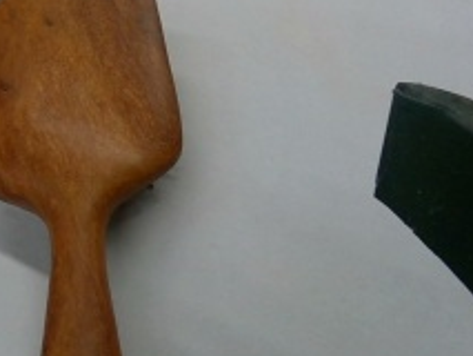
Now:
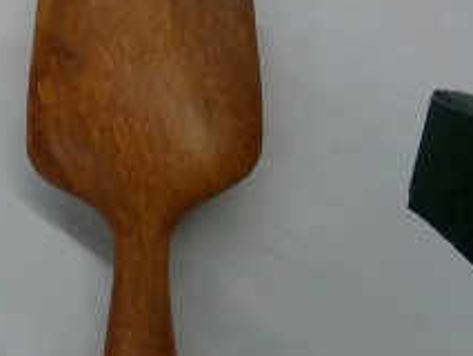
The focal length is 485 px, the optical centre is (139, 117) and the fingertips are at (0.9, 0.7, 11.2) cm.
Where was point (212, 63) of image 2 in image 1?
[129, 77]
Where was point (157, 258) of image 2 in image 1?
[91, 239]
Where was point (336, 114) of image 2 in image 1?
[258, 131]
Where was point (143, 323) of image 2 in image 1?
[79, 297]
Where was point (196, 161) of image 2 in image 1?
[120, 150]
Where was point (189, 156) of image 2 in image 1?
[114, 147]
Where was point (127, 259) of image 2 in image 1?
[61, 241]
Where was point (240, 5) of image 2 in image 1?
[152, 38]
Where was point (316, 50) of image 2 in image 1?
[234, 87]
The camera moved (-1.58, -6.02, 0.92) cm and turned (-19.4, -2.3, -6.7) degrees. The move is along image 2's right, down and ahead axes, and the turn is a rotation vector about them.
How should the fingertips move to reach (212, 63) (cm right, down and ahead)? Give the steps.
Same point in image 1: (129, 77)
Lens distortion: small
Corrected for the turn = (129, 77) rotated by (19.4, 2.3, 6.7) degrees = (164, -100)
Disparity in y = -100 - 63 = -163 px
Pixels from centre = -100 - 117 = -217 px
Depth = (focal length * move down - pixels from centre * move ahead) / disparity = (485 * (-6.02) - (-217) * 0.92) / (-163) = (-2919.7 - (-199.64)) / (-163) = -2720.06 / (-163) = 16.7 cm
Right of the camera = (x - centre x) * depth / focal length = (212 - 139) * 16.7 / 485 = 2.5 cm
Down from the camera = (y - centre y) * depth / focal length = (63 - 117) * 16.7 / 485 = -1.9 cm
From the fingertips = (right, down, depth) - fingertips = (2.5, -1.9, 16.7) - (0.9, 0.7, 11.2) = (1.6, -2.6, 5.5) cm
Between the fingers? no
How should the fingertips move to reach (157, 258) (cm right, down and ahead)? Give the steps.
Same point in image 1: (91, 239)
Lens distortion: small
Corrected for the turn = (91, 239) rotated by (19.4, 2.3, 6.7) degrees = (108, 67)
Disparity in y = 67 - 258 = -191 px
Pixels from centre = 67 - 117 = -50 px
Depth = (focal length * move down - pixels from centre * move ahead) / disparity = (485 * (-6.02) - (-50) * 0.92) / (-191) = (-2919.7 - (-46)) / (-191) = -2873.7 / (-191) = 15.0 cm
Right of the camera = (x - centre x) * depth / focal length = (157 - 139) * 15.0 / 485 = 0.6 cm
Down from the camera = (y - centre y) * depth / focal length = (258 - 117) * 15.0 / 485 = 4.4 cm
From the fingertips = (right, down, depth) - fingertips = (0.6, 4.4, 15.0) - (0.9, 0.7, 11.2) = (-0.3, 3.7, 3.8) cm
Between the fingers? no
